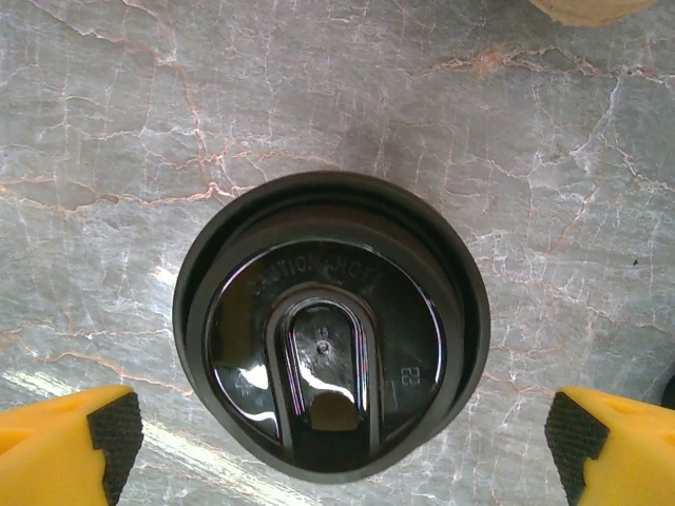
**Depth reading at point (x=12, y=151), in centimetres? Just the number.**
22.3

**Tell me how far into the scene point (x=129, y=159) sits, measured from the camera. Use centimetres. Just the number.**
21.9

**Given point (x=97, y=374) and point (x=457, y=358), return the one farther from the camera.**
point (x=97, y=374)

**camera to point (x=164, y=23) distance pls
Use centimetres. Just the number.**
20.2

**Depth order question: does point (x=470, y=283) come after point (x=612, y=404) going away from the camera?**
yes

**Point (x=12, y=151) is how far from point (x=164, y=23), in centimetres? Just the number.**
11.1

